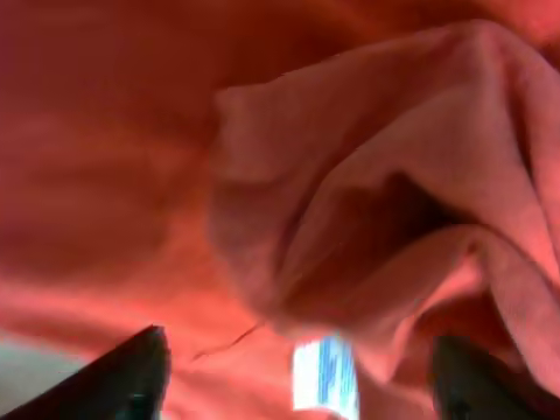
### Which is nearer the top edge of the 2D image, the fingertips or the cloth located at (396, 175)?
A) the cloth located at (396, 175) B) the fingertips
A) the cloth located at (396, 175)

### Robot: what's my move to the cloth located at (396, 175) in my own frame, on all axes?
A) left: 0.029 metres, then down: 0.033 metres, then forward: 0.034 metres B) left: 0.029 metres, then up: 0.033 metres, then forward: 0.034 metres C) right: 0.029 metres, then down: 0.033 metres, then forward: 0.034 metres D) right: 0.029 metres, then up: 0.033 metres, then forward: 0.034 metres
D) right: 0.029 metres, then up: 0.033 metres, then forward: 0.034 metres

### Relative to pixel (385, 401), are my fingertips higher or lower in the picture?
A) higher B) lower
A) higher

